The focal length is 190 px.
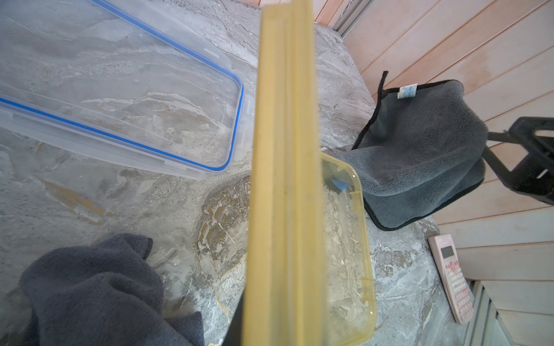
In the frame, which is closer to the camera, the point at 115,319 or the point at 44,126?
the point at 115,319

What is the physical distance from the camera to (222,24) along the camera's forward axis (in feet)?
1.011

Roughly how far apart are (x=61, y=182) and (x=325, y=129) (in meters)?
0.345

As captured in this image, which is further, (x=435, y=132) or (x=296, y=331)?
(x=435, y=132)

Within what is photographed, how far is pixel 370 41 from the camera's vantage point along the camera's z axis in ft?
1.698

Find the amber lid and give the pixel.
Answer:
(285, 180)

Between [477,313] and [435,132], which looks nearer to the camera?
[435,132]

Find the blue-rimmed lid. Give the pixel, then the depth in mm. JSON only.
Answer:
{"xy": [119, 89], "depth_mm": 200}

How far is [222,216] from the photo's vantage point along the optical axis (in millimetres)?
211

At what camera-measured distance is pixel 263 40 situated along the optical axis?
0.071 m

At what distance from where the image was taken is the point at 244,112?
27.3 centimetres

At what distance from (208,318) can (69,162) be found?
0.174 m

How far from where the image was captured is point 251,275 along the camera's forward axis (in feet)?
0.179

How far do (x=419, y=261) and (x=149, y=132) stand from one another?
0.486 meters

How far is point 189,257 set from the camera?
184mm

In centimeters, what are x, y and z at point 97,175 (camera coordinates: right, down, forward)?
(-15.2, -0.1, 16.9)

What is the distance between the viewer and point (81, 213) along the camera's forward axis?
0.156 metres

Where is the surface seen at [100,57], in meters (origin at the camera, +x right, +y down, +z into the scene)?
(-0.178, -0.116, 0.200)

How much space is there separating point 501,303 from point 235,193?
69.8 centimetres
